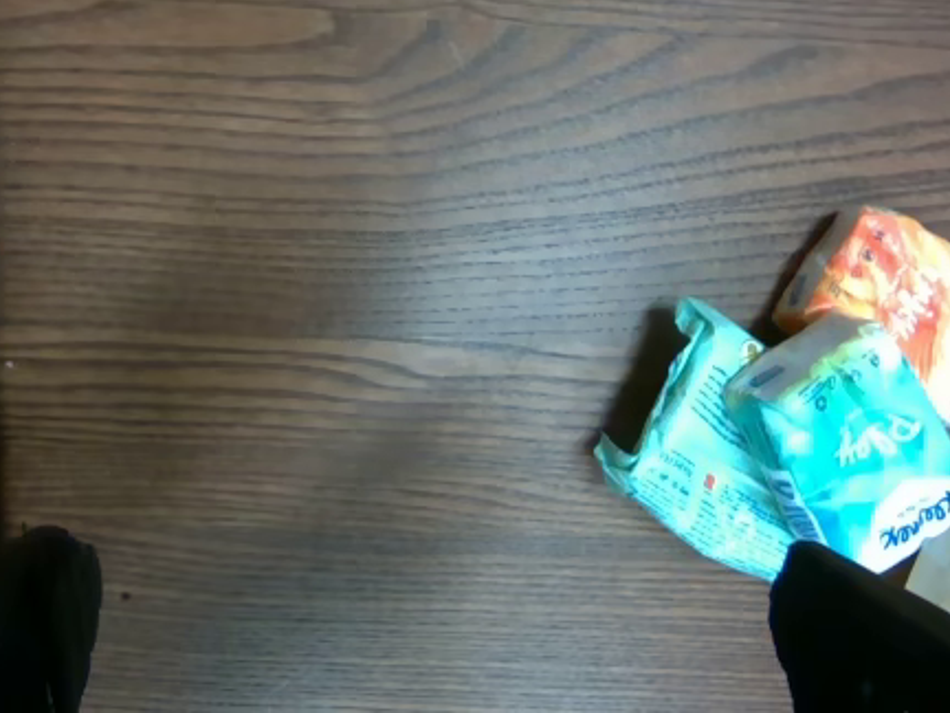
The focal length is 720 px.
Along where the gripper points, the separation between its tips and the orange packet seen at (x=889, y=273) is 162mm.
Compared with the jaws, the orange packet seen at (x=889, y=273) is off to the right.
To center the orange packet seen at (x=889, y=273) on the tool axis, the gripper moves 163mm to the right and 24mm down.
